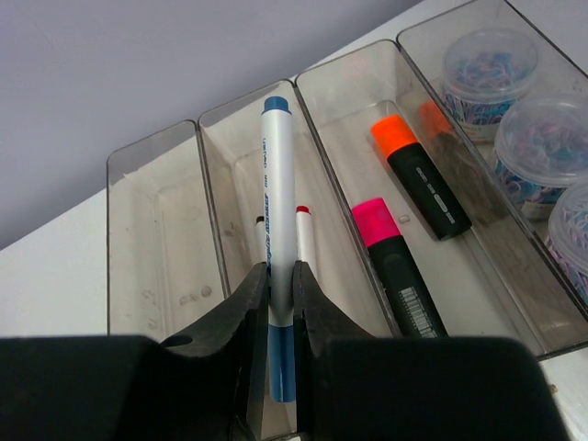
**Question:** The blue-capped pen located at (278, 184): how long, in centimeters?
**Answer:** Around 12.0 centimeters, longest side.

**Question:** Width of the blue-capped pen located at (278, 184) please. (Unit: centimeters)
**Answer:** Around 1.2 centimeters, I'd say.

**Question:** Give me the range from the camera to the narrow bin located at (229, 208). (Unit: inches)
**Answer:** The depth is 10.5 inches.

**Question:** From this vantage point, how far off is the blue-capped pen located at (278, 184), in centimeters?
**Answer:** Looks like 14.3 centimeters.

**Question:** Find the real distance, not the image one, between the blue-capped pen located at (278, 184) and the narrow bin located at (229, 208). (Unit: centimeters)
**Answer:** Just about 13.0 centimeters.

